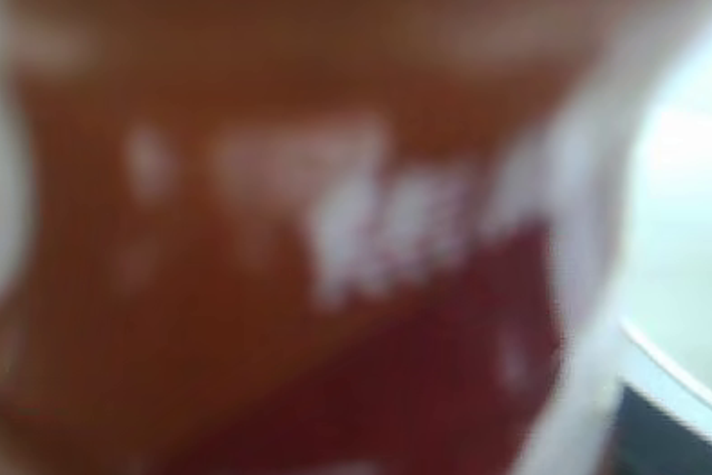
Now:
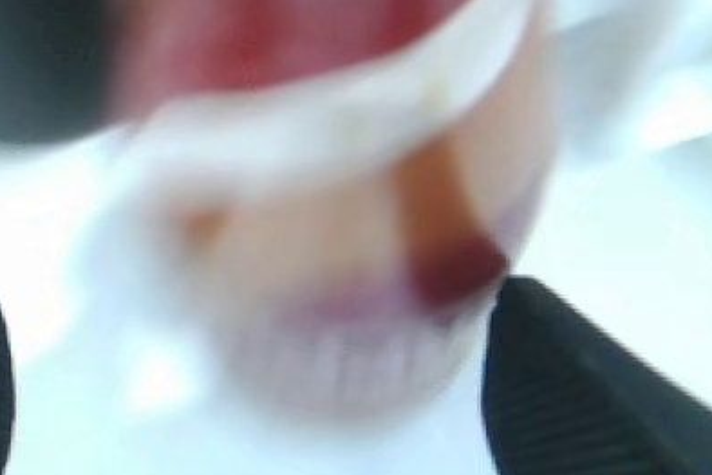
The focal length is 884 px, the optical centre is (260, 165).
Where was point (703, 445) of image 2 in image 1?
on the gripper
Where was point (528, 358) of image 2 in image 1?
on the gripper
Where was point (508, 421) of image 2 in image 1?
on the gripper
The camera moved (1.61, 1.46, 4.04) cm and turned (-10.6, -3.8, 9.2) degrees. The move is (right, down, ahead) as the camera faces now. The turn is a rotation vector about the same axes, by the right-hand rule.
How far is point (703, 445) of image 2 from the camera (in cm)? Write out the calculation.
In image 1: it moves with the camera, so can't triangulate
Estimated depth ≈ 8.0 cm
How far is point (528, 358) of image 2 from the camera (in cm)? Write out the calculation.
In image 1: it moves with the camera, so can't triangulate
Estimated depth ≈ 10.5 cm
